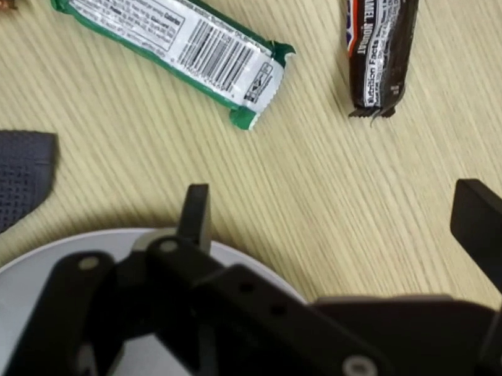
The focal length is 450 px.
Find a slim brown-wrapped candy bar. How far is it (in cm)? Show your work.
Position in the image: (384, 24)
Edges: (346, 20), (414, 27)
Size in pixels = √((414 − 346)² + (27 − 20)²) = 68 px
Physical size ≈ 3.6 cm
Distance = focal length × physical size ÷ size in pixels = 450 × 3.6 ÷ 68 = 23.8 cm
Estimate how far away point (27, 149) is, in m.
0.25
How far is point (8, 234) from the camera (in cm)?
27.0
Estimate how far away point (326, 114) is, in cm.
26.2
